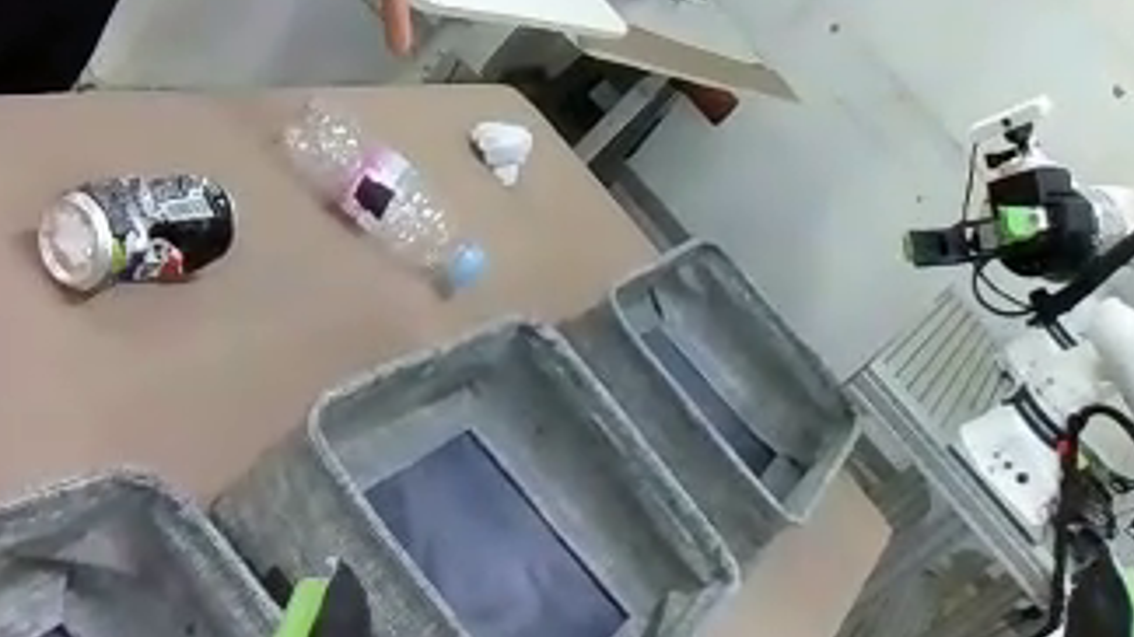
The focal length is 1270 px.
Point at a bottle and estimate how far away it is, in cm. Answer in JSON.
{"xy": [351, 173], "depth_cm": 88.6}
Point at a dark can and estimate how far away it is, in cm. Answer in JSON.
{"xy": [134, 229], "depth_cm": 64.1}
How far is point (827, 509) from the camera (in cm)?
113.5
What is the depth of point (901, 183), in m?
3.791
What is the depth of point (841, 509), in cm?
116.2
